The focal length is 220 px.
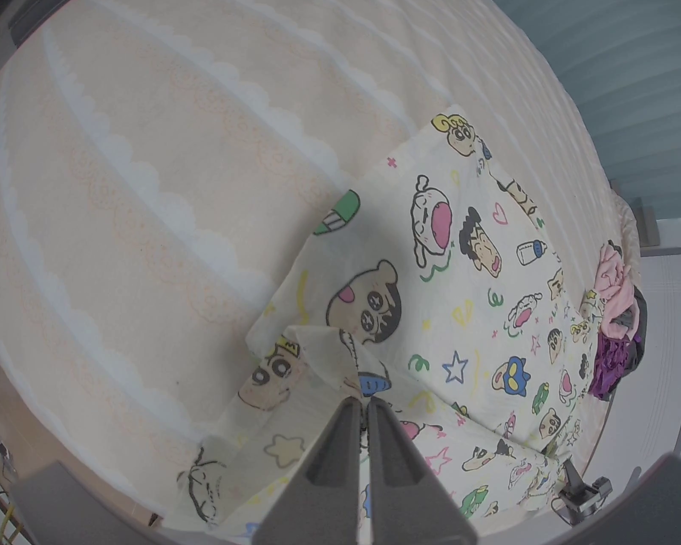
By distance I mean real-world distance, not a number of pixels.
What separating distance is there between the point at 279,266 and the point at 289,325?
0.100ft

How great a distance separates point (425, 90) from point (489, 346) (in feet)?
0.752

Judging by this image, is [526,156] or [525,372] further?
[526,156]

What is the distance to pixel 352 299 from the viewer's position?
4.12 inches

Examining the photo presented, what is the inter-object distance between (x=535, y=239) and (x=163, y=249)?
0.293m

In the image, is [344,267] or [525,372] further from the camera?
[525,372]

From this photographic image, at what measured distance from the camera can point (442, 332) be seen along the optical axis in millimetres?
136

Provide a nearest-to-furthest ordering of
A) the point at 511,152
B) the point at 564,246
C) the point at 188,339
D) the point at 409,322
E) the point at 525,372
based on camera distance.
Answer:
the point at 188,339, the point at 409,322, the point at 525,372, the point at 511,152, the point at 564,246

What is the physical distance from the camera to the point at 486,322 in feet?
0.502

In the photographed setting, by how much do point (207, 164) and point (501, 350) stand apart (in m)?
0.254

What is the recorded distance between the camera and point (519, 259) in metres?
0.176

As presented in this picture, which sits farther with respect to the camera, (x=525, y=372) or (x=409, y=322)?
(x=525, y=372)

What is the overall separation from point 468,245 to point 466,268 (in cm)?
1.9

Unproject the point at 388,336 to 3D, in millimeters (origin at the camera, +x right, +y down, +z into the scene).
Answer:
(26, 35, 115)

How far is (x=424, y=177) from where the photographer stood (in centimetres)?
13.9

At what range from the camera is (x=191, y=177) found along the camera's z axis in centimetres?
9.8

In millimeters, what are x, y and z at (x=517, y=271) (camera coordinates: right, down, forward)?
(171, -3, 174)

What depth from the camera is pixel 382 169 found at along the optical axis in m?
0.131

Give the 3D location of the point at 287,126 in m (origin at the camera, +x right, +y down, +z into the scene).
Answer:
(-0.032, -0.085, 0.116)

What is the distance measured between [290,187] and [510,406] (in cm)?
26.4

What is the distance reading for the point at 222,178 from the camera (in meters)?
0.103

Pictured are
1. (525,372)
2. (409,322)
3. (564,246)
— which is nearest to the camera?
(409,322)

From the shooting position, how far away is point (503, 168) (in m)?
0.181
